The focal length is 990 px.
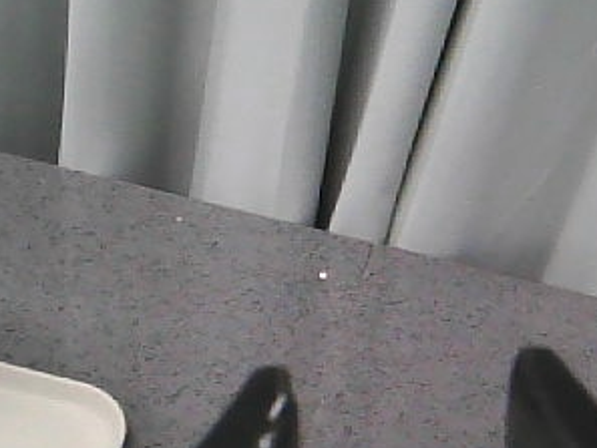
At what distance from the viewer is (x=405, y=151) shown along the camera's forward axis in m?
0.65

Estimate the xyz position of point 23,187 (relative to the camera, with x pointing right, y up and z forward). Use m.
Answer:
(-0.183, 0.025, 0.688)

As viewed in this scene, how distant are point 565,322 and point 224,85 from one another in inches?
10.83

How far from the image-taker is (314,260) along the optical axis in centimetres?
66.1

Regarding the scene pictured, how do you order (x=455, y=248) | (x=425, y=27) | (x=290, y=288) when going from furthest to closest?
(x=455, y=248) > (x=290, y=288) > (x=425, y=27)

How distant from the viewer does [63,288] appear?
0.61 metres

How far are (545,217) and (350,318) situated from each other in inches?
6.85

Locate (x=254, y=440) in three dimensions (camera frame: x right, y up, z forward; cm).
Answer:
(-0.4, -2.0, 9.4)

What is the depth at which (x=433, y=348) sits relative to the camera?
1.975ft

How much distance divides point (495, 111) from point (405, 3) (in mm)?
91

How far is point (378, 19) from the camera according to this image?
613mm

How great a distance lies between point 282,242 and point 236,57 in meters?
0.13

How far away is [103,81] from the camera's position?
2.220ft

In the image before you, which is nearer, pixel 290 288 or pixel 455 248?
pixel 290 288

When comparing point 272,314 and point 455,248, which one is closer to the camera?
point 272,314

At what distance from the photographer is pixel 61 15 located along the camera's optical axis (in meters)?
0.69

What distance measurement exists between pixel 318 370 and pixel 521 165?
0.20 meters

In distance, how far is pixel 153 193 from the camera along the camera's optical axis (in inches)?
27.68

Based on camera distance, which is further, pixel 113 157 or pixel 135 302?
pixel 113 157

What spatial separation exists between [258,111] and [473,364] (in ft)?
0.71

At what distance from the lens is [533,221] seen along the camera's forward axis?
0.69 m

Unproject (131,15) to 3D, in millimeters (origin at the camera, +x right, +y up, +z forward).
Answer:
(-108, 137, 653)

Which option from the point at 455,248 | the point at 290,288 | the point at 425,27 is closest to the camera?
the point at 425,27
